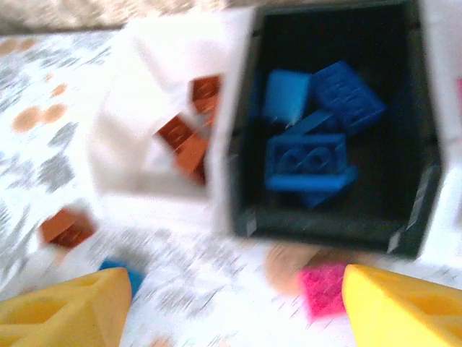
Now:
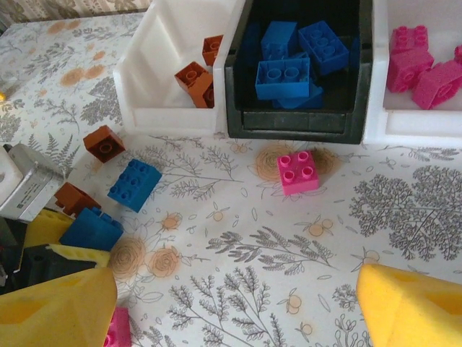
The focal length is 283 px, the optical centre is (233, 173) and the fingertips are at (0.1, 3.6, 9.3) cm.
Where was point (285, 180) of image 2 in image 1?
[310, 303]
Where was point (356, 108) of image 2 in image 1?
[415, 221]
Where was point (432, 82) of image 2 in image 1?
out of view
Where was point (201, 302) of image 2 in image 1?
out of view
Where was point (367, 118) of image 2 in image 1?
[429, 232]
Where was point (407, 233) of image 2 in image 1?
out of view
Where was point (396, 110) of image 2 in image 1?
out of view
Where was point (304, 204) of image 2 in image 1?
[337, 335]
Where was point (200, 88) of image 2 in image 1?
[190, 161]
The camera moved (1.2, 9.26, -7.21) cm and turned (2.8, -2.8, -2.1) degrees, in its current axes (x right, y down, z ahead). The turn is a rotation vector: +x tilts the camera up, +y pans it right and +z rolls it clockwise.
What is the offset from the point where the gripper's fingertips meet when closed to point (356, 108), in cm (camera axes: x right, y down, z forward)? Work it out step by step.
Match in image 1: (415, 221)
Lens distortion: small
Corrected for the turn = (415, 221) rotated by (-2.8, 2.8, 2.1) degrees = (435, 244)
Disparity in y = 244 - 108 = 136 px
Pixels from centre = 244 - 173 = 71 px
Depth = (focal length × move down - pixels from centre × move ahead) / disparity = (283 × 9.26 - 71 × (-7.21)) / 136 = (2620.58 - (-511.91)) / 136 = 3132.49 / 136 = 23.0 cm
Right of the camera ≈ 10.2 cm
Down from the camera ≈ -5.3 cm
From the fingertips = (right, down, depth) - fingertips = (10.2, -5.3, 23.0) - (0.1, 3.6, 9.3) = (10.1, -8.9, 13.7) cm
Between the fingers? no
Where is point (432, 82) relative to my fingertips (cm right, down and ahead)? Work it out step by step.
Match in image 1: out of view, so can't triangulate
Depth ≈ 24.2 cm
Right of the camera ≈ 17.3 cm
Down from the camera ≈ -7.9 cm
From the fingertips = (right, down, depth) - fingertips = (17.3, -7.9, 24.2) - (0.1, 3.6, 9.3) = (17.2, -11.5, 14.9) cm
Between the fingers? no
